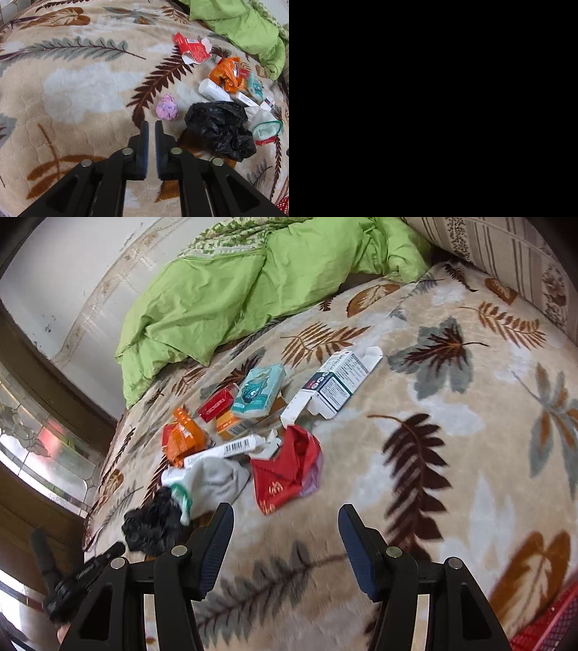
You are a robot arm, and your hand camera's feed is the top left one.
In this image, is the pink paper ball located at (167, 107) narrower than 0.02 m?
no
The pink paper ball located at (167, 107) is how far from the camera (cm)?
17.2 cm
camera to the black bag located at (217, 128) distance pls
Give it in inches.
4.8 in
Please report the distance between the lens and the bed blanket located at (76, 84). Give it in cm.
14.9 cm
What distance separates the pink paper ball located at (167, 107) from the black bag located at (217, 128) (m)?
0.071 m
